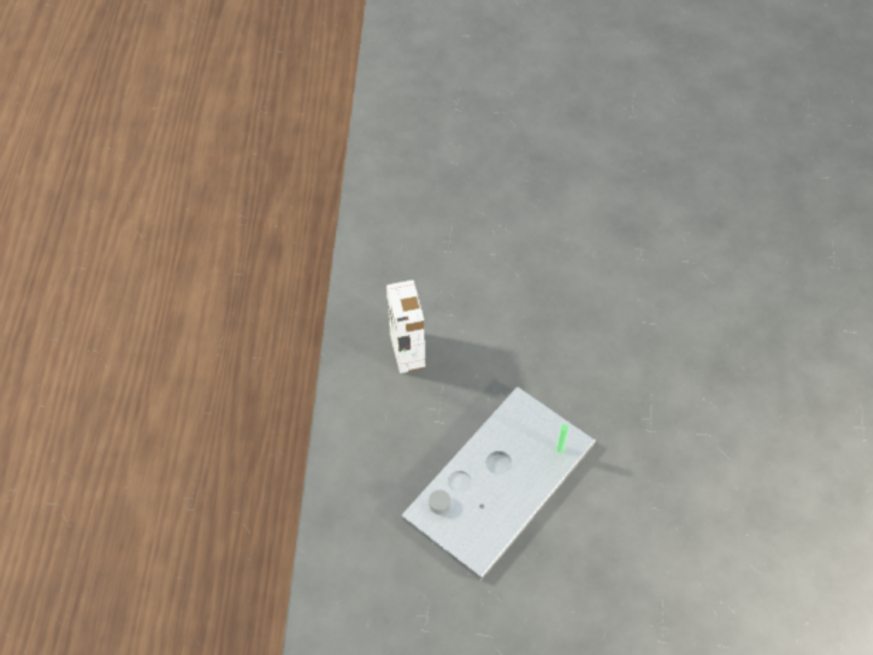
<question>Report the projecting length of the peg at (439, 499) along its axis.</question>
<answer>1.1 centimetres</answer>
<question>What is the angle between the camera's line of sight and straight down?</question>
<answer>33°</answer>
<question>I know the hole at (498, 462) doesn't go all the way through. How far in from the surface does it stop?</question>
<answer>0.9 centimetres</answer>
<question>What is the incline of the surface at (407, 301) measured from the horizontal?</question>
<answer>0°</answer>
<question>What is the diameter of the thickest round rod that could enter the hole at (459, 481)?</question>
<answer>2.3 centimetres</answer>
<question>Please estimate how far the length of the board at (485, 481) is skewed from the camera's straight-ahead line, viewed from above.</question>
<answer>40°</answer>
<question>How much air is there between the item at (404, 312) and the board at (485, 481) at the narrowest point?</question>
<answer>9.3 centimetres</answer>
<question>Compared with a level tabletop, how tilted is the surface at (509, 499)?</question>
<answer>0°</answer>
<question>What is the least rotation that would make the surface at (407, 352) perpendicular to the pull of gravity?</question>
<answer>90°</answer>
